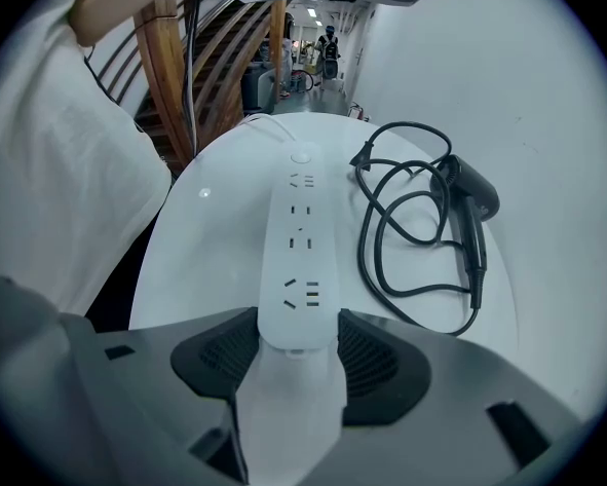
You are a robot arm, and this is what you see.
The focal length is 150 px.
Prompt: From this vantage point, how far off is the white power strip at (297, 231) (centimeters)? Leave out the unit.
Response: 10.6

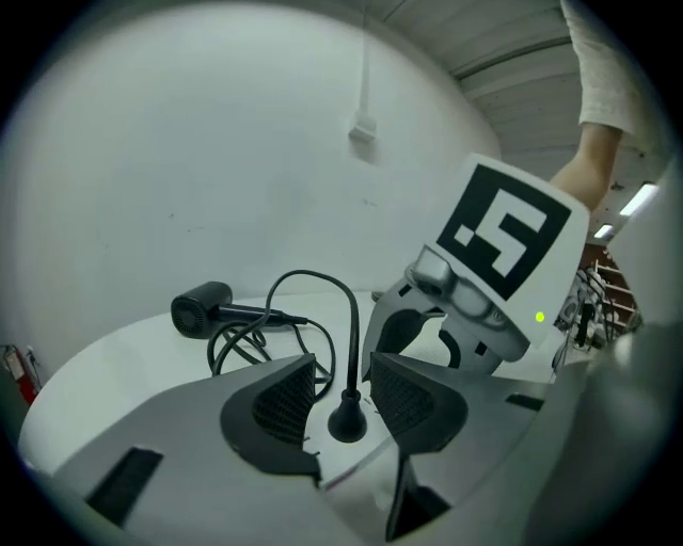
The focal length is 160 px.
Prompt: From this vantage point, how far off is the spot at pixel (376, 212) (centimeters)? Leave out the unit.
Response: 53.5

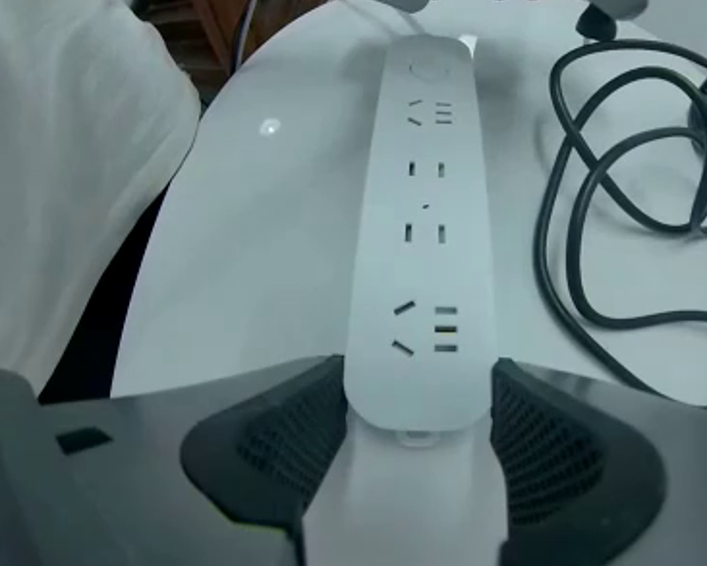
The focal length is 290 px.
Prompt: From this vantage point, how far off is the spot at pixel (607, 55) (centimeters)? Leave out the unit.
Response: 14.5

